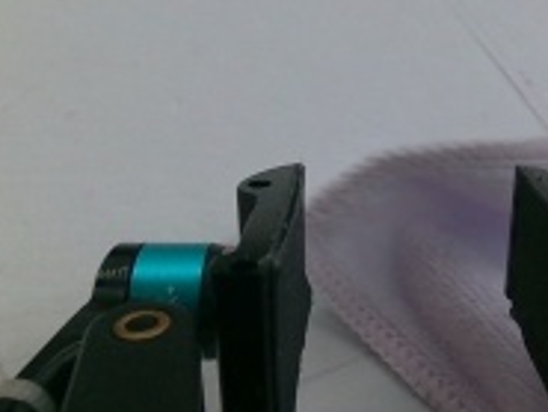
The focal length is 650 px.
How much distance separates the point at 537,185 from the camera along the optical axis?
9.2 centimetres

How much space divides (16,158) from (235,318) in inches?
3.82

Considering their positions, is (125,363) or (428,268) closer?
(125,363)

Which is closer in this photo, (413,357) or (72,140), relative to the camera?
(413,357)

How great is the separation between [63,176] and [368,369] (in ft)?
0.26

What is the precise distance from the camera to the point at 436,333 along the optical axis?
0.12 meters

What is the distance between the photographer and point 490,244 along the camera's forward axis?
139 mm

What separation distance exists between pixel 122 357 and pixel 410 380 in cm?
7.8

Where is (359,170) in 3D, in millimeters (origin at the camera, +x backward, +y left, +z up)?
(-149, -20, 8)

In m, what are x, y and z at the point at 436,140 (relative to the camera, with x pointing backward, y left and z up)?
(-0.167, -0.043, 0.017)

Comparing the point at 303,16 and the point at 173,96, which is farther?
the point at 303,16

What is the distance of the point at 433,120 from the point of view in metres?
0.17

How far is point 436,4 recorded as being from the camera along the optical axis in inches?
7.86

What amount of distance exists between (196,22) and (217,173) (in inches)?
2.10

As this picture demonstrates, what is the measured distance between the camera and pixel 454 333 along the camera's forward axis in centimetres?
11.8

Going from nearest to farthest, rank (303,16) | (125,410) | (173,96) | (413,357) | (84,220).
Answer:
(125,410) < (413,357) < (84,220) < (173,96) < (303,16)

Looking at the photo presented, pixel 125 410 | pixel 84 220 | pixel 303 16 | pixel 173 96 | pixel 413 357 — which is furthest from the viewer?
pixel 303 16

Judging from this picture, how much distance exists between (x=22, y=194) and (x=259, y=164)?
5.3 centimetres

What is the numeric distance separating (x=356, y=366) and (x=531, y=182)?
0.06 meters

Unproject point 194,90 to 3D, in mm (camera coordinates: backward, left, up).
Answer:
(-169, 20, 30)

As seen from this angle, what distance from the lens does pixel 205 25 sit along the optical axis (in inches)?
7.23

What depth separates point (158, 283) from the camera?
80 mm

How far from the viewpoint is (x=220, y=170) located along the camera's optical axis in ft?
0.51
